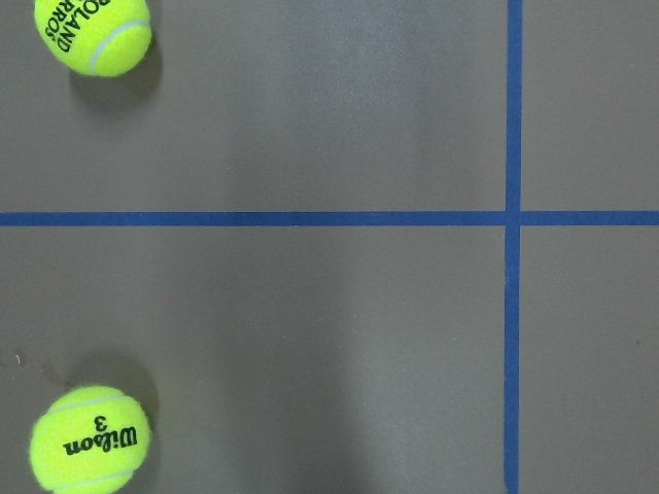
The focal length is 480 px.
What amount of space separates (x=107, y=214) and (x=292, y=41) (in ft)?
0.59

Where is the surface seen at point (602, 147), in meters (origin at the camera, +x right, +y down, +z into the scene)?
(0.185, -0.066, 0.321)

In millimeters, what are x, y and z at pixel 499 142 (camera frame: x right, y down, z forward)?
(117, -71, 326)

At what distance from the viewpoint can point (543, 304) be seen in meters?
0.33

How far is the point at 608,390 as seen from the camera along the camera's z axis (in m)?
0.32

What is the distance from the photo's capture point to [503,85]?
325 millimetres

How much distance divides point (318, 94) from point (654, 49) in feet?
0.75

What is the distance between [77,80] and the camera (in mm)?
344

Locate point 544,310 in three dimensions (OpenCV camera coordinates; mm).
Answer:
(147, 45, 325)

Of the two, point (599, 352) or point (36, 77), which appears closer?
point (599, 352)

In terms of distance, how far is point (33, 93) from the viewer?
1.135ft

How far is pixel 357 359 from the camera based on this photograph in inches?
13.16

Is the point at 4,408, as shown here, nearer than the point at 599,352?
No

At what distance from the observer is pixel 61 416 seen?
29.0cm

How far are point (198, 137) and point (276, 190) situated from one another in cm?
6.8

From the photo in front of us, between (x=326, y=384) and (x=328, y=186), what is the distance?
14.0 centimetres

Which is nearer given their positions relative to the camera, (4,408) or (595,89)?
(595,89)

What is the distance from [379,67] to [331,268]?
0.473 ft

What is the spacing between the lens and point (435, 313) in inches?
13.01

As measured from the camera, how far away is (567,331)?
324 millimetres

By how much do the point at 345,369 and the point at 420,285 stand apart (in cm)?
8.0
